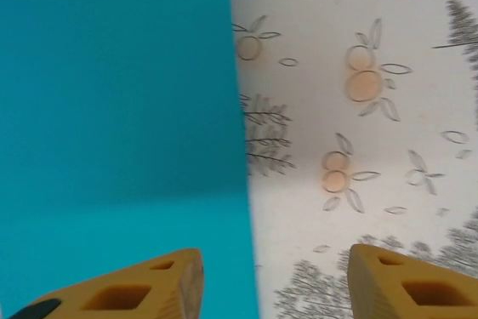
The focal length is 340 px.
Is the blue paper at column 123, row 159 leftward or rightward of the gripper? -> I'd say left.
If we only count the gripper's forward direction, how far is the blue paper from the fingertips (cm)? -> That'd be 3.6 centimeters.
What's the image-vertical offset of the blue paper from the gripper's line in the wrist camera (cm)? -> You need 1.3 centimeters up.
